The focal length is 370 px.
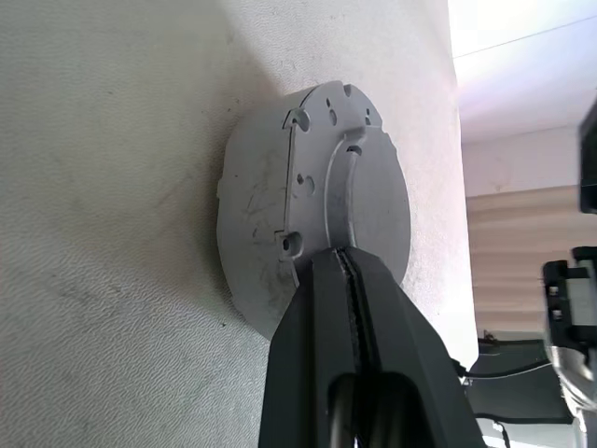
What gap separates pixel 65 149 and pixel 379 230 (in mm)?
90

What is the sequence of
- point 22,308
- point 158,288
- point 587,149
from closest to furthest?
point 22,308 < point 158,288 < point 587,149

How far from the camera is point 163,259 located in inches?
3.91

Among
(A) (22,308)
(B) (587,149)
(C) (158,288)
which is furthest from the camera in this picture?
(B) (587,149)

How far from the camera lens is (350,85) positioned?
0.419ft

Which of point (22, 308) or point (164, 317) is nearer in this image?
point (22, 308)

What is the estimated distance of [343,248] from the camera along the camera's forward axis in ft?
0.323

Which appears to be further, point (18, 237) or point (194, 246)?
point (194, 246)

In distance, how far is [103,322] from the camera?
8.4 cm

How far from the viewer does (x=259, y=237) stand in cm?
9.5

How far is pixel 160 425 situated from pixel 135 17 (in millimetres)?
109

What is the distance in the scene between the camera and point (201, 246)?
111 millimetres

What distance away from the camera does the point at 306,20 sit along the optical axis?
0.579 ft

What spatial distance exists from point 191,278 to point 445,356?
0.236 ft

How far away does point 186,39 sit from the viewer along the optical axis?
11.1cm

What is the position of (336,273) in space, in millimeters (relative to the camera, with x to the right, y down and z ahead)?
(8, 10, 84)

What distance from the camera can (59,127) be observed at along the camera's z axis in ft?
0.260

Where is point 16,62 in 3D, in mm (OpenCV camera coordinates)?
(-58, -34, 73)

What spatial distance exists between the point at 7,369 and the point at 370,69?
248mm

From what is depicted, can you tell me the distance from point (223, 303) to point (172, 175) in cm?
4.3

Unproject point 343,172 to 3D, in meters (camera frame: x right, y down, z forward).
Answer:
(0.013, -0.016, 0.108)

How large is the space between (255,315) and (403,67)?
0.295m
